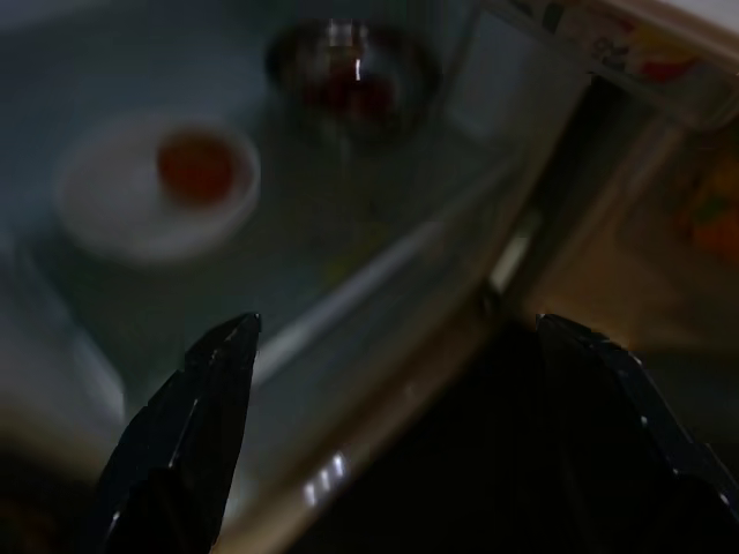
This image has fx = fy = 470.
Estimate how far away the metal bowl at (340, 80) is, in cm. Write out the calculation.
Actual span: about 17.4 cm
Endpoints: (266, 70), (434, 94)
Span in the image = sqrt((434 - 266)^2 + (94 - 70)^2) = 170 px
Distance = focal length * actual span / span in the image = 470 * 17.4 / 170 = 48.1 cm
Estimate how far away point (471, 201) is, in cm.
50.9
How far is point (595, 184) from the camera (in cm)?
50.2
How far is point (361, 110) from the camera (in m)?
0.51
